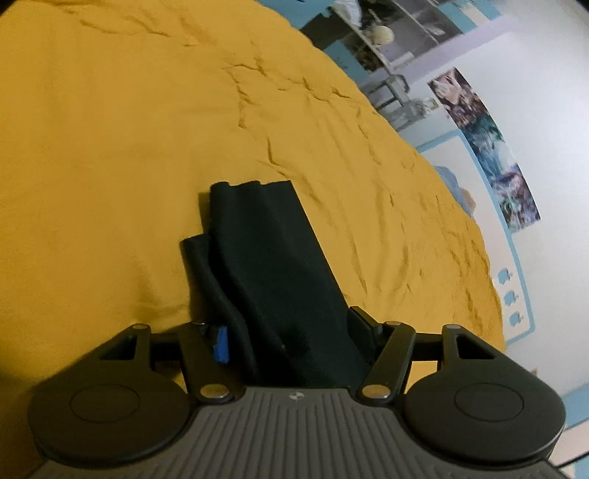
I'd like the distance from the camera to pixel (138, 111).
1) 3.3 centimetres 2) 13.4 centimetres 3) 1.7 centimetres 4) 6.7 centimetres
2)

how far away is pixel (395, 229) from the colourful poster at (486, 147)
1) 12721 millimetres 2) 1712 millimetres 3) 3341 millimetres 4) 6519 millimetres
2)

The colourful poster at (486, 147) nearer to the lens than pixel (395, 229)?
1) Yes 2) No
2)

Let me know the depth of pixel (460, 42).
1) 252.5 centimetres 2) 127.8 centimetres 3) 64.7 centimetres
2)

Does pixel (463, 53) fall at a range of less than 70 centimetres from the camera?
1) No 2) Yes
1)

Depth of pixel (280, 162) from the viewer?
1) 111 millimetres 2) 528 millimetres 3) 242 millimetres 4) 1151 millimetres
3)

